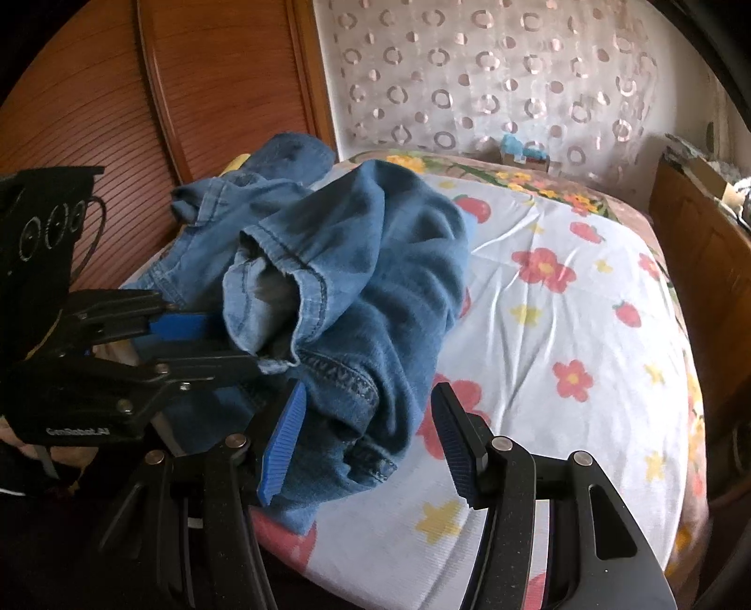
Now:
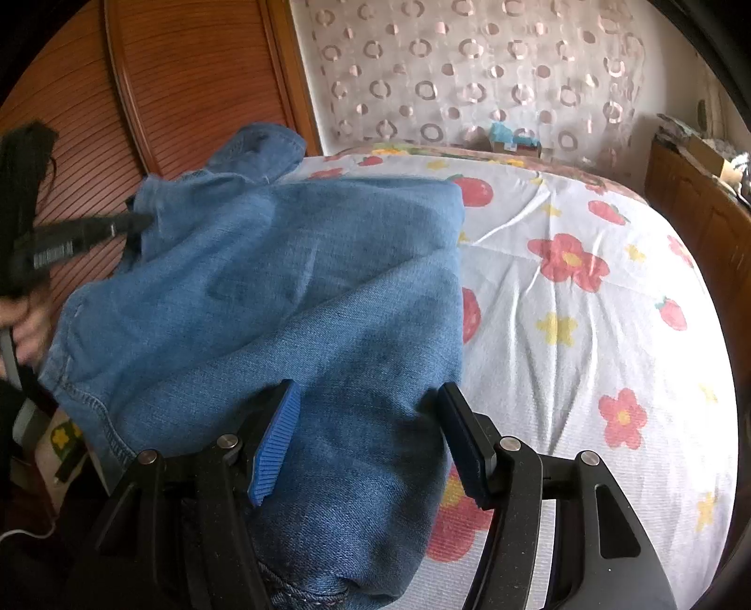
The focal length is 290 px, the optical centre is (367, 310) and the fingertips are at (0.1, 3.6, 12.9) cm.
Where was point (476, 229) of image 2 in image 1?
[473, 240]
